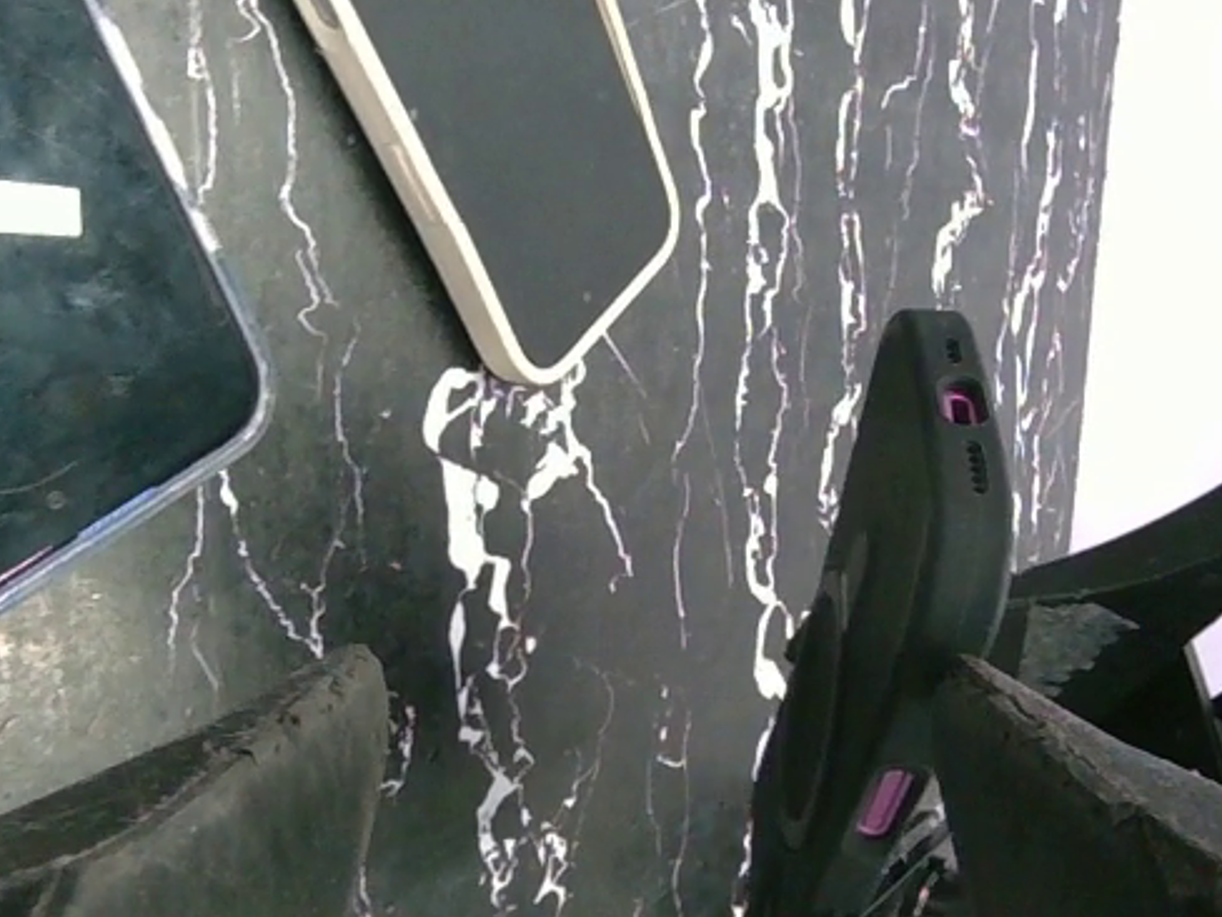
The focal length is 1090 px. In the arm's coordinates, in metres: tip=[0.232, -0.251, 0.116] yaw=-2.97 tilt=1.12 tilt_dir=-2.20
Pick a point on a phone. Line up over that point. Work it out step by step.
Phone: pixel (469, 33)
Going straight down, the gripper lands at: (221, 587)
Gap right in the image ≈ 0.055 m
Gap up in the image ≈ 0.107 m
Image right, in the arm's axes = (cos(yaw), sin(yaw)) = (cos(-2.97), sin(-2.97)) = (-0.985, -0.171)
Image up, in the arm's axes = (-sin(yaw), cos(yaw)) = (0.171, -0.985)
Move = gap right · image right + gap up · image up = 0.055 · (-0.985, -0.171) + 0.107 · (0.171, -0.985) = (-0.036, -0.115) m
Target = tip + move = (0.232, -0.251) + (-0.036, -0.115) = (0.196, -0.366) m
Distance to move = √((-0.036)² + (-0.115)²) = 0.121 m
Lined up already (within 0.02 m)? 0.121 ≥ 0.02, so no
